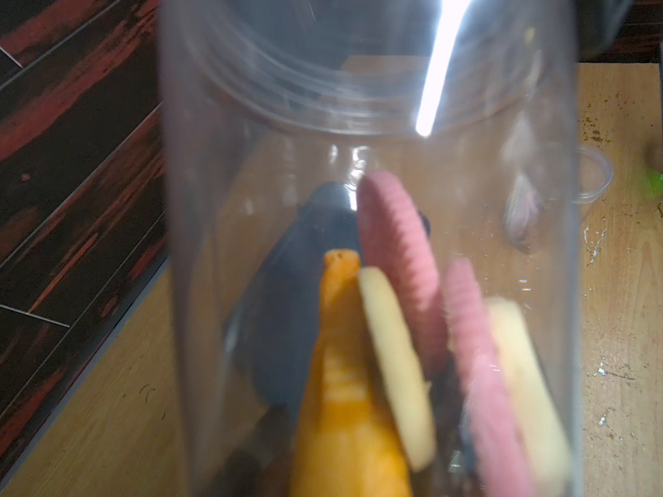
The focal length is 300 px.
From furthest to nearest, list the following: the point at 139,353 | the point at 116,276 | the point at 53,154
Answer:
the point at 116,276
the point at 139,353
the point at 53,154

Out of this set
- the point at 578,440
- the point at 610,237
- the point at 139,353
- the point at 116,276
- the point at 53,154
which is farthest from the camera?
the point at 116,276

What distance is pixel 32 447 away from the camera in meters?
0.47

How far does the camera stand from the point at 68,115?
445 millimetres

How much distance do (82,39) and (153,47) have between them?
0.09 metres

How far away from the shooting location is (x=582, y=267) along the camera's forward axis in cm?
32.3

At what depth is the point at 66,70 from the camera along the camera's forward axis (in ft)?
1.43

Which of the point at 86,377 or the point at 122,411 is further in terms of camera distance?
the point at 86,377

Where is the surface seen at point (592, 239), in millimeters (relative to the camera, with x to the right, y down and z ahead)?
(336, -11, 335)

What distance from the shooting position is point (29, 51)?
407mm

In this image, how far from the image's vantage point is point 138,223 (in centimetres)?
54.3

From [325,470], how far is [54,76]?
55.6 centimetres

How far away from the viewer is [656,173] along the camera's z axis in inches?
13.54

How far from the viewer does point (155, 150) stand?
0.54m

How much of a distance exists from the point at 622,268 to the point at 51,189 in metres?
0.72

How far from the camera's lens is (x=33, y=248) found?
44.7 cm

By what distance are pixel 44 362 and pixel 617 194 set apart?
0.82 metres

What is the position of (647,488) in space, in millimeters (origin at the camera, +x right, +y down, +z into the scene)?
(281, 201, 221)

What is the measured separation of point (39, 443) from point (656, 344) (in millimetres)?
772

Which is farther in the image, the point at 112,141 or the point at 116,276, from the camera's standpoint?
the point at 116,276

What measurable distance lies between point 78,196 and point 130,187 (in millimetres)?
65

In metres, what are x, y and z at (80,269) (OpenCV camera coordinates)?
(-0.355, 0.029, 0.494)

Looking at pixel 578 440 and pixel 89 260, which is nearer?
pixel 578 440
